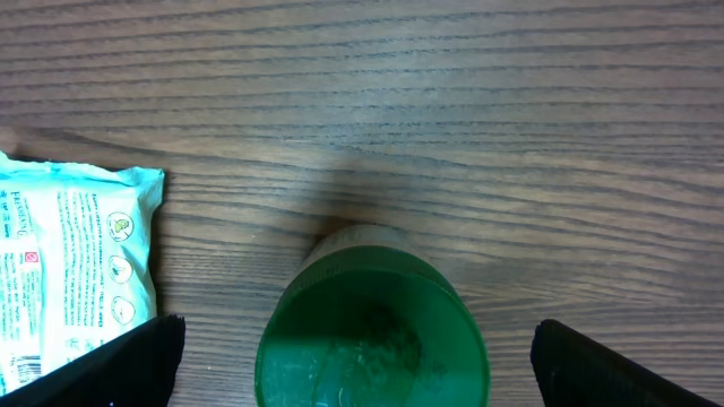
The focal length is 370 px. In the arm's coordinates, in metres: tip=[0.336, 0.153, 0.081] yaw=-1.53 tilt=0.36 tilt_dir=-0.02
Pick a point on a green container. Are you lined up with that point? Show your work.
Green container: at (373, 339)
Going straight down, the gripper lands at: (358, 336)
Error right in the picture ≈ 0.004 m
Error up in the picture ≈ 0.002 m
Picture right, in the arm's axes = (cos(yaw), sin(yaw)) = (cos(-1.53), sin(-1.53)) = (0.041, -0.999)
Picture up, in the arm's axes = (-sin(yaw), cos(yaw)) = (0.999, 0.041)
Move = error right × picture right + error up × picture up = 0.004 × (0.041, -0.999) + 0.002 × (0.999, 0.041) = (0.002, -0.004) m
Goal = tip + move = (0.336, 0.153) + (0.002, -0.004) = (0.338, 0.149) m
Length of the move = √(0.002² + (-0.004)²) = 0.004 m
Lined up (within 0.02 m)? 0.004 < 0.02, so yes
